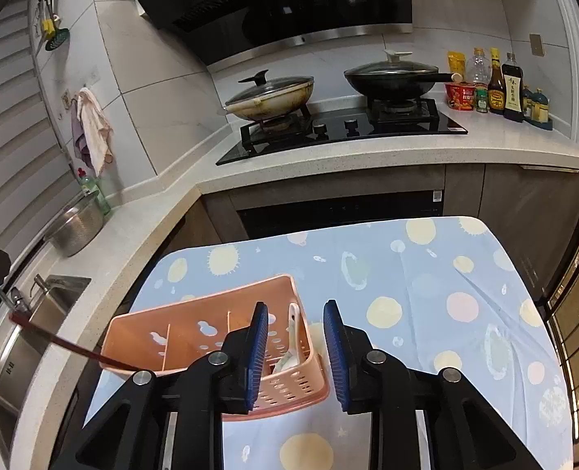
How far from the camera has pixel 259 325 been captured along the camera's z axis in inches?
3.95

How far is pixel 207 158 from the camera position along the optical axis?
0.890m

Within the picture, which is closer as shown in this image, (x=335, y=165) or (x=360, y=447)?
(x=360, y=447)

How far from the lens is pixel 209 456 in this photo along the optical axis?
0.125 ft

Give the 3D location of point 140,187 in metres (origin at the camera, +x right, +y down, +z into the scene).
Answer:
(-0.503, -0.165, 0.742)

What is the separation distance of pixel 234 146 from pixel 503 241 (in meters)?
0.985

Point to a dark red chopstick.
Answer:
(60,343)

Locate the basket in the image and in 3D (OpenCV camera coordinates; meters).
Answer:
(195, 333), at (-0.090, 0.092, 0.217)

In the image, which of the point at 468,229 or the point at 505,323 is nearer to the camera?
the point at 505,323

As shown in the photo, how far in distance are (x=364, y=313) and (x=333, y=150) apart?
0.434 meters

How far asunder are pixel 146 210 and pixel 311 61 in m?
0.869

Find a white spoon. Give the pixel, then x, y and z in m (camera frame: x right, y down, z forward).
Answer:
(293, 324), at (0.003, 0.075, 0.203)

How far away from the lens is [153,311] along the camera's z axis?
19.7 centimetres

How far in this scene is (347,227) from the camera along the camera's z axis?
0.406 metres

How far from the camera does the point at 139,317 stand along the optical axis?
0.658ft

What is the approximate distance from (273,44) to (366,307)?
3.363 feet

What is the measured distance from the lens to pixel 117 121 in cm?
60.1

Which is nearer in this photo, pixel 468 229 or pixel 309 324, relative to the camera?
pixel 309 324

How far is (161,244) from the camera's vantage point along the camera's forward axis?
551 mm

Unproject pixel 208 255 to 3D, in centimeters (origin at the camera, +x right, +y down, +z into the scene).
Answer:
(-15.0, 3.8, 45.5)
